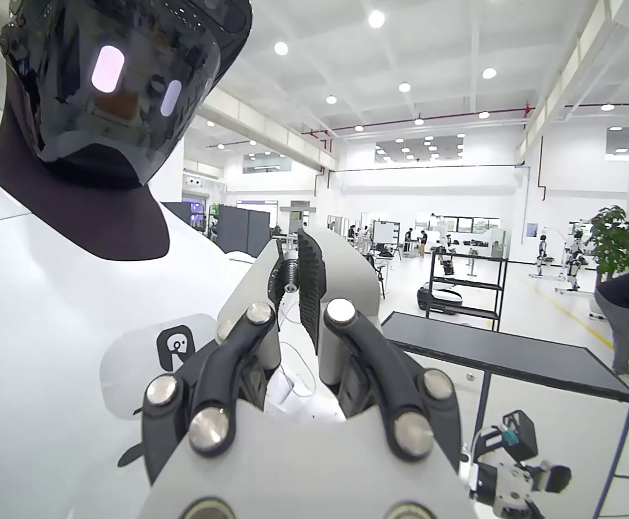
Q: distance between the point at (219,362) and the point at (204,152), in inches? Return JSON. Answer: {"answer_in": 289.3}
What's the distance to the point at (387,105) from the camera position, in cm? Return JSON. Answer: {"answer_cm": 558.8}
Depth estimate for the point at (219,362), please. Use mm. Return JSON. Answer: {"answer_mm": 73}
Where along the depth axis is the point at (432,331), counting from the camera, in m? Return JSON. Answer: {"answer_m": 1.061}
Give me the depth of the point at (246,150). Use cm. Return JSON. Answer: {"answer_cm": 646.6}
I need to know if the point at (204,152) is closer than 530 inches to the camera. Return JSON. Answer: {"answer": true}
